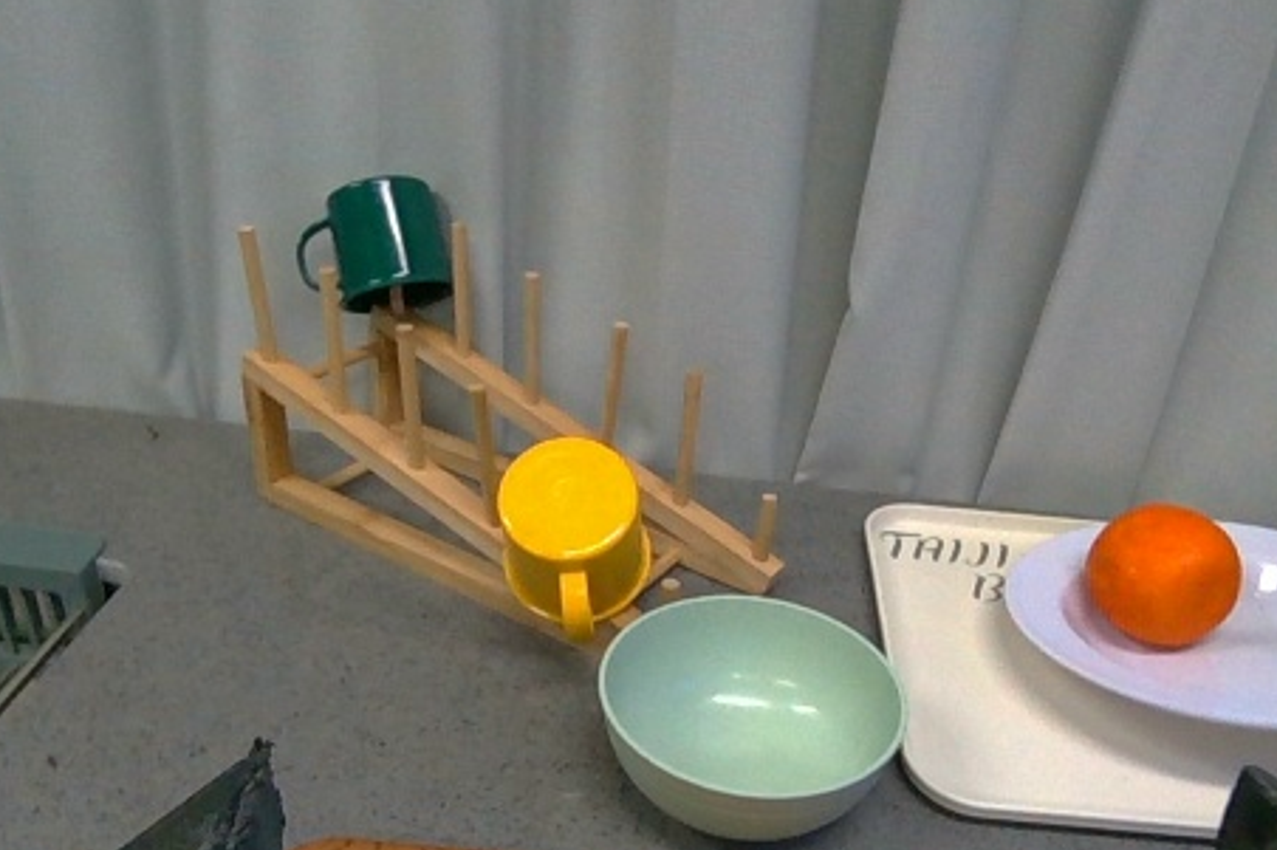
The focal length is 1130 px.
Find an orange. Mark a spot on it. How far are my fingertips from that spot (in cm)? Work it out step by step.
Where the fingertips would meet: at (751, 797), depth ≈ 10.2 cm
Orange: at (1162, 569), depth ≈ 59.2 cm
Ahead = object depth - fingertip depth = 59.2 - 10.2 = 49.0 cm
Right of the fingertips ≈ 26.6 cm
Down from the fingertips ≈ -3.1 cm
Straight-line distance = sqrt(ahead^2 + right^2 + down^2) = sqrt(49.0^2 + 26.6^2 + (-3.1)^2) = 55.8 cm
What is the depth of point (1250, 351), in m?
0.692
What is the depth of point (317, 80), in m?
0.682
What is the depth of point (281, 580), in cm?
65.1
